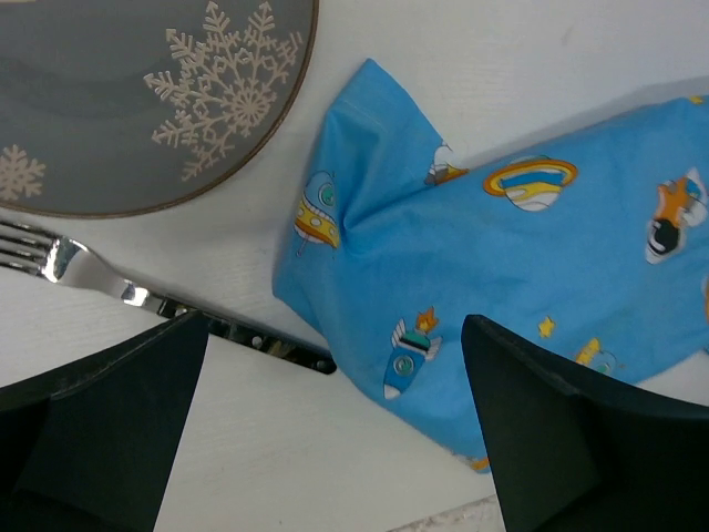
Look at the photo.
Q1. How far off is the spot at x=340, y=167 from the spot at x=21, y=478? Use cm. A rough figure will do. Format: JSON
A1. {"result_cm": 20}

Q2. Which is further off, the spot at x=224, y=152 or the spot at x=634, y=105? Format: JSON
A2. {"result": "spot at x=634, y=105"}

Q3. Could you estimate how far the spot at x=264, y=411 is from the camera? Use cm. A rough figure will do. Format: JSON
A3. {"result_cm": 28}

